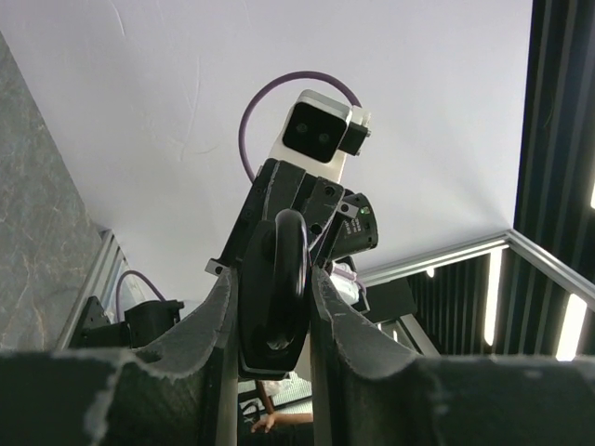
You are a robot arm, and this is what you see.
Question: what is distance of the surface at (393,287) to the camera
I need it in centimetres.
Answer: 118.8 cm

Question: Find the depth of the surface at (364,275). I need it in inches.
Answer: 39.8 in

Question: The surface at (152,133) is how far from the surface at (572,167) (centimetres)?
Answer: 236.6 cm

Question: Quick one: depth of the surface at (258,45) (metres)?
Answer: 0.715 m

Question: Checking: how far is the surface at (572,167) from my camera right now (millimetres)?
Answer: 2275 mm

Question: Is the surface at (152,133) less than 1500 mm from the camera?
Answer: yes

